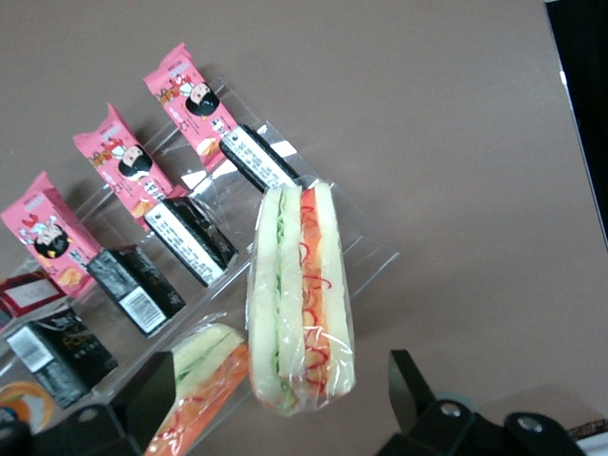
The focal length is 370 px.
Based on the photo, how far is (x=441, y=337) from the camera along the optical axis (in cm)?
43.0

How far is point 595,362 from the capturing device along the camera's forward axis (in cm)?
43.4

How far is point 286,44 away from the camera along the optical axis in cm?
41.7

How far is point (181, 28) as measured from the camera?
414mm

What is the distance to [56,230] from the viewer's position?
35.3 centimetres

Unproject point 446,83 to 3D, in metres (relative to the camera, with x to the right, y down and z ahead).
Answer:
(0.161, -0.169, 0.422)

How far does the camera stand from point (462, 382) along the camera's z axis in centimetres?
43.3

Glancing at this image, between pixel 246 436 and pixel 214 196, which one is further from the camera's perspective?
pixel 246 436

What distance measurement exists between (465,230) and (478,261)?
40mm

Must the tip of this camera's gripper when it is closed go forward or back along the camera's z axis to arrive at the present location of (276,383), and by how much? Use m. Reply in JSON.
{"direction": "forward", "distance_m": 0.020}

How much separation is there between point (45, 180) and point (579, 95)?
23.48 inches

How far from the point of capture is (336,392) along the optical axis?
181 mm

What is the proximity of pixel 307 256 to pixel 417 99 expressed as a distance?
289 millimetres

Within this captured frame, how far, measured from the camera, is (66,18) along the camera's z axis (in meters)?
0.411

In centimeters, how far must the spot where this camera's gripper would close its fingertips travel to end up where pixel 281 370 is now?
2.8

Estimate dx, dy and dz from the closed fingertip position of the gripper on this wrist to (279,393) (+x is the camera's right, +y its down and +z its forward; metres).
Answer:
(-0.004, 0.025, 0.018)

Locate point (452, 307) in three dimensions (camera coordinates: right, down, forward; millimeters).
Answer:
(170, 93, 430)

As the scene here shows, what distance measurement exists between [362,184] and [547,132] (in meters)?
0.227

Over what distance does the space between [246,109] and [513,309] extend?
1.279 feet

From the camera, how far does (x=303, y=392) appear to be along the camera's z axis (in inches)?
6.97

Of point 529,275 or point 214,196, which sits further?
point 529,275

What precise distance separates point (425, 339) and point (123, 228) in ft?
1.224

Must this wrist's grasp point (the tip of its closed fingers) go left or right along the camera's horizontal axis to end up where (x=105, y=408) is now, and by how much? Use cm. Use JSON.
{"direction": "left", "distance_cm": 4.8}

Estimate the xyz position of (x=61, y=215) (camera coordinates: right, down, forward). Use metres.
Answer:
(-0.241, -0.013, 0.355)
